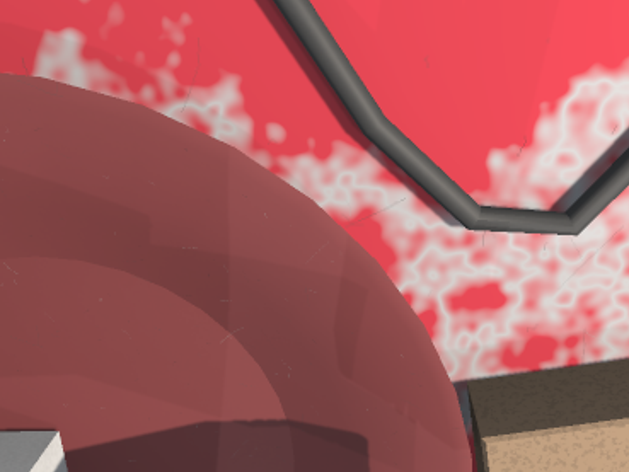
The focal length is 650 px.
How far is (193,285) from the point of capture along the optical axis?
12.9 centimetres

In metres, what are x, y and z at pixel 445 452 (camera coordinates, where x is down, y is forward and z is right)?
(0.042, 0.123, 0.025)

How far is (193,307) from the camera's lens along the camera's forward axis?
133mm

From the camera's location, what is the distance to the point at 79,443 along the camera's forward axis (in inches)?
5.80

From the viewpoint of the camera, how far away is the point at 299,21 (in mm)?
111

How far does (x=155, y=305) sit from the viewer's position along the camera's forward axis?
0.134 metres

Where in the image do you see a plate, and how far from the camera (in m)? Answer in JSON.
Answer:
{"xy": [126, 339], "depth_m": 0.137}

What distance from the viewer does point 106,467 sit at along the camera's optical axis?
0.149 metres

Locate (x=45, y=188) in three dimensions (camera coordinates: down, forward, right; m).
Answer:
(-0.008, 0.118, -0.046)

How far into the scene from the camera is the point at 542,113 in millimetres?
118

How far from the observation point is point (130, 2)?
0.118 metres
